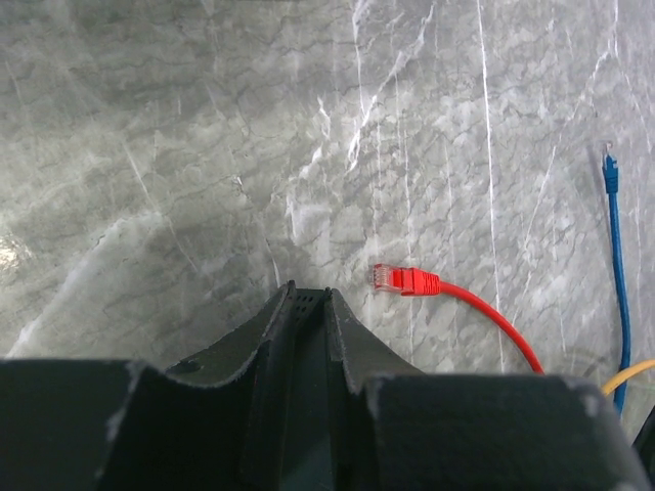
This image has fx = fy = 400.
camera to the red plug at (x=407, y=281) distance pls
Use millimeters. 201 millimeters.
